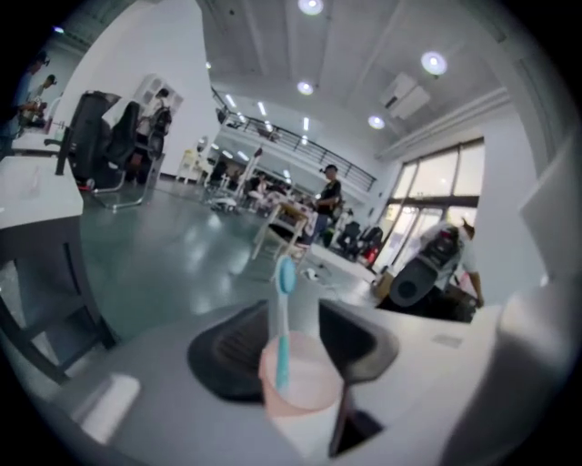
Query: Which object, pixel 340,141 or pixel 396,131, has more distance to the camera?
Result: pixel 340,141
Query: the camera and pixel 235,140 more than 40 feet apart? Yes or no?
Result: No.
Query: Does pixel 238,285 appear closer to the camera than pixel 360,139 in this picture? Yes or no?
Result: Yes.
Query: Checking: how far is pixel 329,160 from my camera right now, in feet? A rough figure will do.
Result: 17
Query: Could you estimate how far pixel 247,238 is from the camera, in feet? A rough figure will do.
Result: 6
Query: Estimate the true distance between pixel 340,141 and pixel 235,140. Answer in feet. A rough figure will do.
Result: 15
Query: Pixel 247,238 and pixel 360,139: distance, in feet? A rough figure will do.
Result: 20
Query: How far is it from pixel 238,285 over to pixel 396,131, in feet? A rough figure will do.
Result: 21
